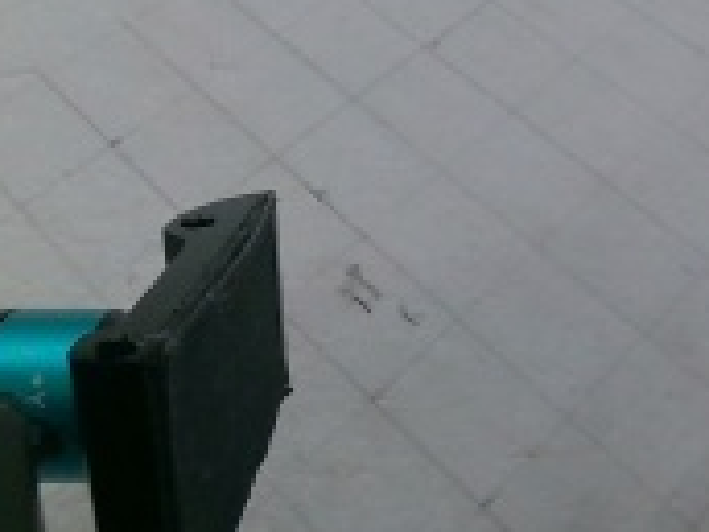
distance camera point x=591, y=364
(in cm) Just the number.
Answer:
14.5
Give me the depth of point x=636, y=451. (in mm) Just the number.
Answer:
137
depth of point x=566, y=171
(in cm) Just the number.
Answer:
16.4
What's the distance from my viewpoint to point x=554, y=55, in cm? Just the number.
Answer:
17.8
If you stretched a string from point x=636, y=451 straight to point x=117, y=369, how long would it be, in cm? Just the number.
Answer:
9.3
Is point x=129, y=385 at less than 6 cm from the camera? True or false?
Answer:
False.
